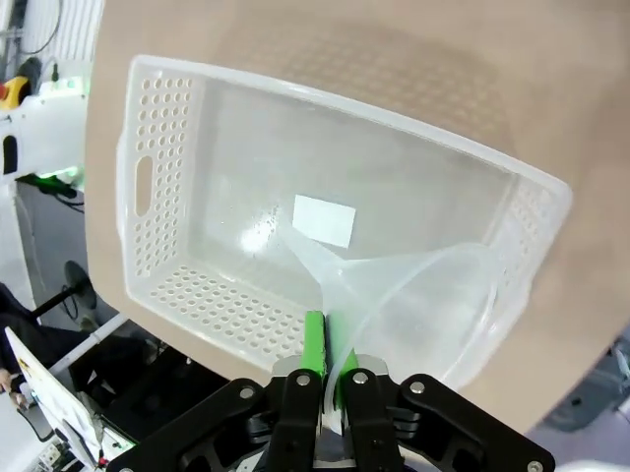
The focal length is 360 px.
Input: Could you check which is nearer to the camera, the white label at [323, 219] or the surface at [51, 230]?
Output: The white label at [323, 219]
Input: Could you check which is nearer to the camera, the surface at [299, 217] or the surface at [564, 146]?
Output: The surface at [564, 146]
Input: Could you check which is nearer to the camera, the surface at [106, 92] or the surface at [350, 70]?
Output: The surface at [350, 70]
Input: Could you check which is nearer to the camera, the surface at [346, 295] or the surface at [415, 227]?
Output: The surface at [346, 295]
